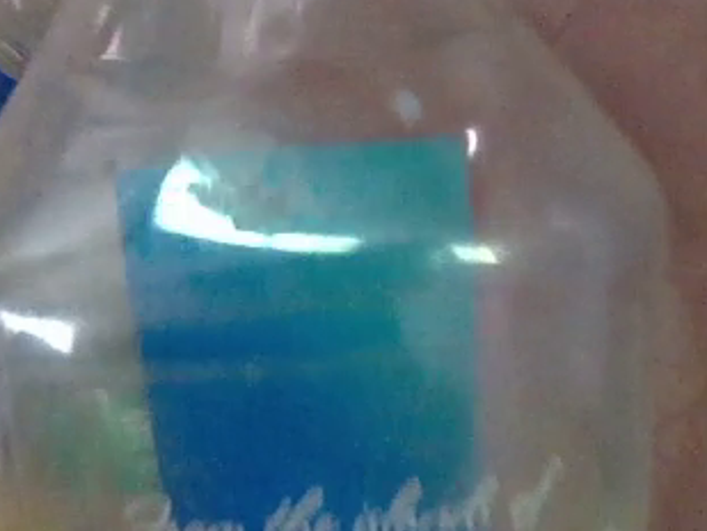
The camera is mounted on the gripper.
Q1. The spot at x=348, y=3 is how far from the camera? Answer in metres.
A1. It's about 0.067 metres away.

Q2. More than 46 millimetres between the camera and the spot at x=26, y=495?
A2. yes

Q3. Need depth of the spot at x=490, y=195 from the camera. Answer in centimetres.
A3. 6.1 centimetres from the camera.

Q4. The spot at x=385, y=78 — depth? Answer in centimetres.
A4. It's roughly 6.5 centimetres from the lens.

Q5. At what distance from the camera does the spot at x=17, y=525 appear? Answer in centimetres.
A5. That's 6.4 centimetres.

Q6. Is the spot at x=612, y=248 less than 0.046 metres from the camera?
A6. no

